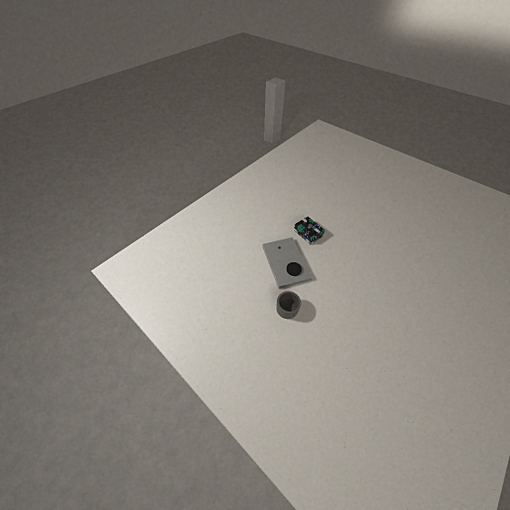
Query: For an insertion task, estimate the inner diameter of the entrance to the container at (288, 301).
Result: 5 cm
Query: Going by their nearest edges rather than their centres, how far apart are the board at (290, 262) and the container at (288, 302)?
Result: 3 cm
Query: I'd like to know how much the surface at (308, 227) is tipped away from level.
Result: 1 deg
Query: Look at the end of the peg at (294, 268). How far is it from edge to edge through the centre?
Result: 4 cm
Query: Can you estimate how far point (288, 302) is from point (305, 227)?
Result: 25 cm
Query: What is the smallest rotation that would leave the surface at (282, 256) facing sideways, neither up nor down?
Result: 90 deg
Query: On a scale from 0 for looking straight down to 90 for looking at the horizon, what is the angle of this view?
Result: 35 deg
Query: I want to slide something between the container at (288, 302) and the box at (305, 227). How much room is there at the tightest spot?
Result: 20 cm
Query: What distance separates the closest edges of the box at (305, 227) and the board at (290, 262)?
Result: 3 cm
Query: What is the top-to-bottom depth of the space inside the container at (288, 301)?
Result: 3 cm
